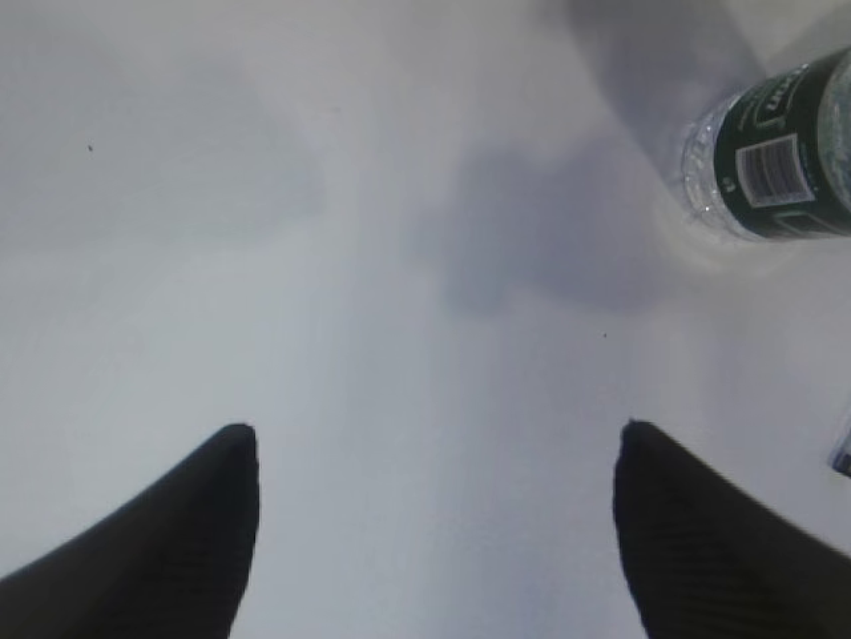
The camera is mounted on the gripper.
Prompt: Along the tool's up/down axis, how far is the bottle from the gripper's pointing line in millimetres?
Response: Up: 38 millimetres.

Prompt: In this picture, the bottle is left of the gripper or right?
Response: Right.

